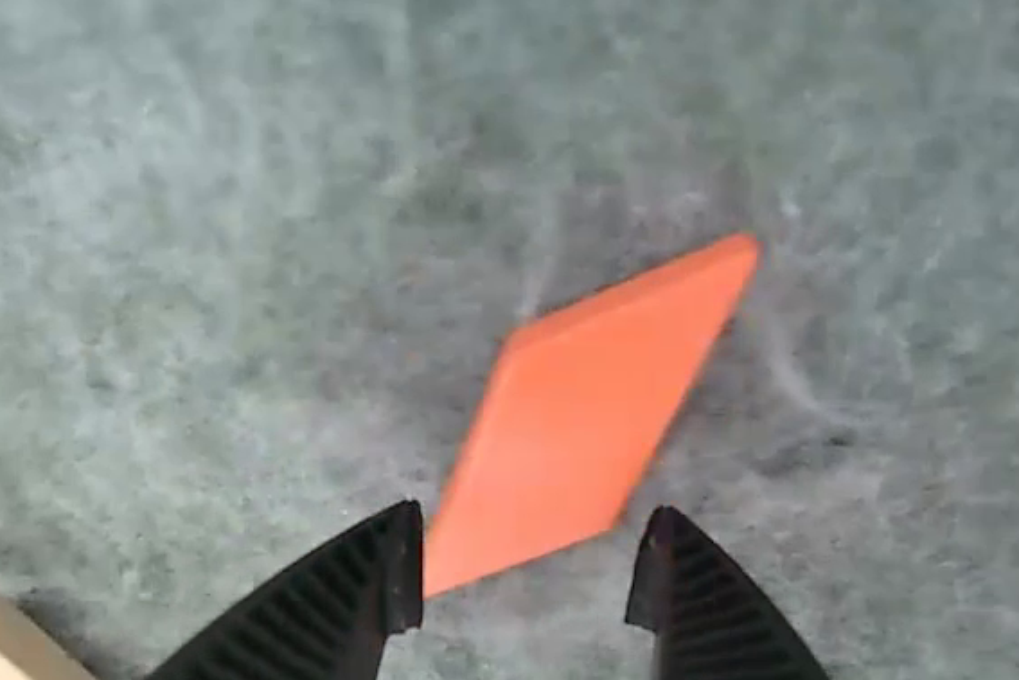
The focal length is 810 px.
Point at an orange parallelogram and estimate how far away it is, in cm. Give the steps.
Pixel: (588, 385)
Endpoints: (497, 364), (654, 452)
Span in pixels = sqrt((654 - 497)**2 + (452 - 364)**2) = 180 px
True span ~ 2.8 cm
Depth = focal length * true span / span in pixels = 810 * 2.8 / 180 = 12.6 cm
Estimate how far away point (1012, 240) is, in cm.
11.1
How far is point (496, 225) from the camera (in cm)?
11.4
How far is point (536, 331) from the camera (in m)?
0.117
